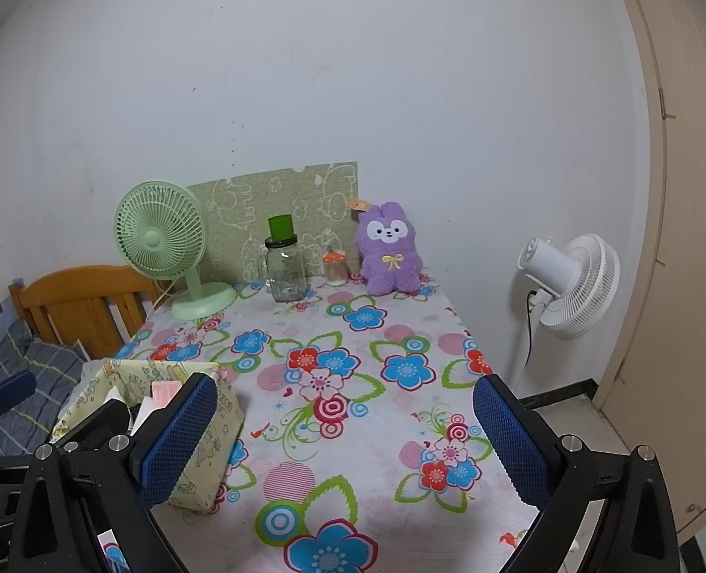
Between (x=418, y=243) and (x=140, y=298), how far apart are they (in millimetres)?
854

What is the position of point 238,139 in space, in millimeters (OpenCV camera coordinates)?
(-278, -362, 665)

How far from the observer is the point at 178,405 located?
85 mm

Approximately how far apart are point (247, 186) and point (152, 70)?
1.515 feet

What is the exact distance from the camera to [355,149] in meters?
0.69

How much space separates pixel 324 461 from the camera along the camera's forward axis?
0.31 m

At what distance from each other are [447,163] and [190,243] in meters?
0.62

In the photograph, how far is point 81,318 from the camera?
79.8 centimetres

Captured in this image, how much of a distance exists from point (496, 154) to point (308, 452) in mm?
791

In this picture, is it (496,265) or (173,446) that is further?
(496,265)

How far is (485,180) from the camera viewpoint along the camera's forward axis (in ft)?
2.40

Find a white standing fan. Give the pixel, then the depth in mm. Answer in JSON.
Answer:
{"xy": [572, 286], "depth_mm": 632}

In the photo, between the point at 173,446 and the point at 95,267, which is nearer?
the point at 173,446

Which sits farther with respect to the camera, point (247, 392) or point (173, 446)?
point (247, 392)

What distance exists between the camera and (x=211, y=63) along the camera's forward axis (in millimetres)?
568

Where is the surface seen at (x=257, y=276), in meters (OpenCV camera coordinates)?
(-0.259, -0.028, 0.816)

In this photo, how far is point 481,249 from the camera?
0.81 metres

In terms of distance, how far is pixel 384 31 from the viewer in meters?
0.56
